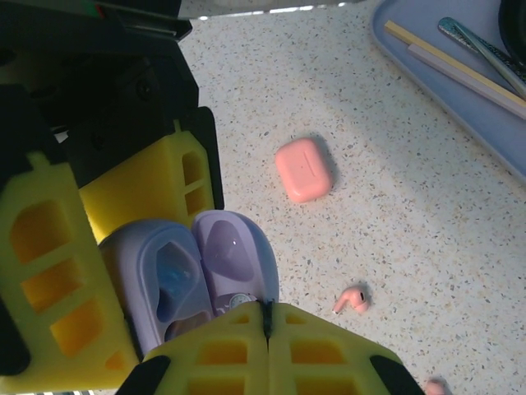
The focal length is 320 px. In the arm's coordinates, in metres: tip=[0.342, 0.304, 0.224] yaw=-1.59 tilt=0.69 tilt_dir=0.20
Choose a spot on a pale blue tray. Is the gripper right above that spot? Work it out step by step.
Pale blue tray: at (447, 92)
Where the gripper would land: (308, 284)
Gap right in the image ≈ 0.137 m
Gap up in the image ≈ 0.174 m
Image right, in the arm's axes = (cos(yaw), sin(yaw)) = (cos(-1.59), sin(-1.59)) = (-0.019, -1.000)
Image up, in the arm's axes = (-sin(yaw), cos(yaw)) = (1.000, -0.019)
Move = gap right * image right + gap up * image up = 0.137 * (-0.019, -1.000) + 0.174 * (1.000, -0.019) = (0.171, -0.140) m
Target = tip + move = (0.342, 0.304) + (0.171, -0.140) = (0.513, 0.164) m
Length of the move = sqrt(0.171^2 + (-0.140)^2) = 0.221 m
Lined up (within 0.02 m)? 0.221 >= 0.02, so no
